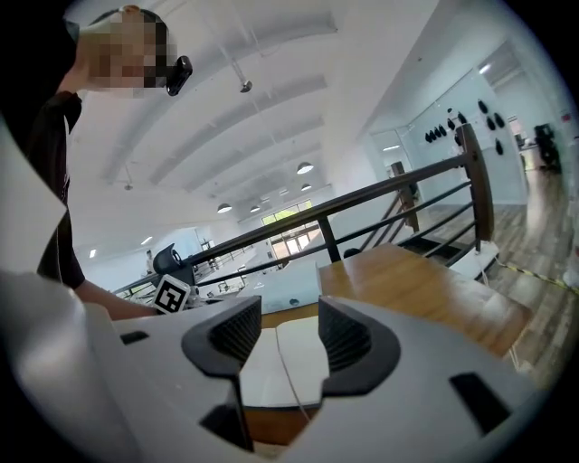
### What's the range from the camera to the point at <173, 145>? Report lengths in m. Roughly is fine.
Approx. 2.38 m

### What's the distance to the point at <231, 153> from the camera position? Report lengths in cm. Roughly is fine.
Approx. 370 cm

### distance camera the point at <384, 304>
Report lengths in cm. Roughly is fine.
Approx. 26 cm

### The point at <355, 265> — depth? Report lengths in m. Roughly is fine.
Approx. 0.51 m

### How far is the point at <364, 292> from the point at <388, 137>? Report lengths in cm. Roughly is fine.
Approx. 442 cm

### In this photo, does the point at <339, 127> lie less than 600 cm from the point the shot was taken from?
Yes

